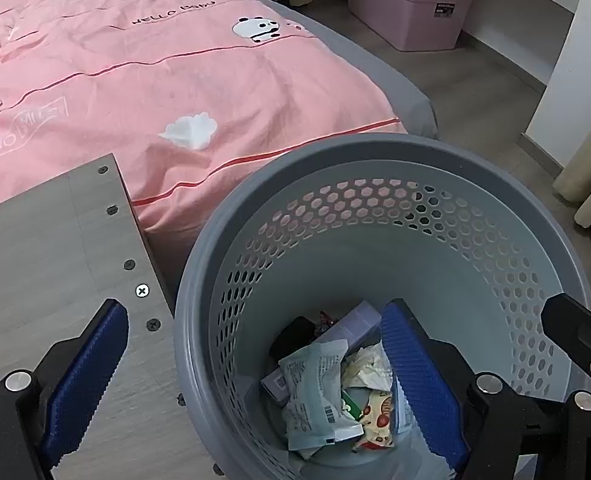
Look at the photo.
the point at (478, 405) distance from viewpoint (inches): 3
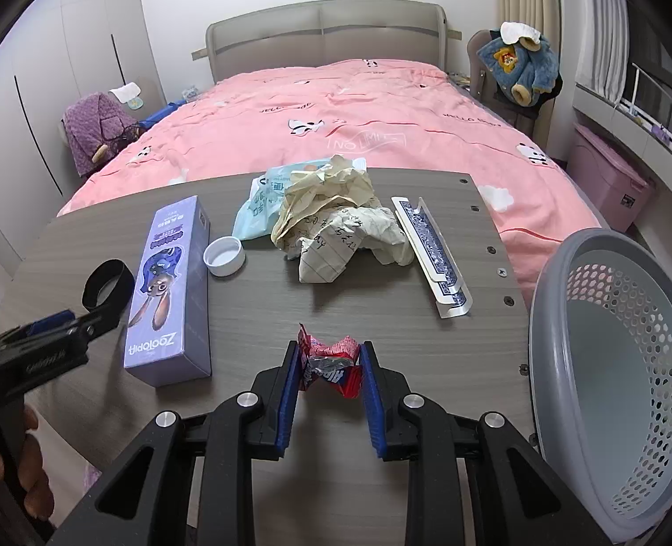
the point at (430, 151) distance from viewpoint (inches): 16
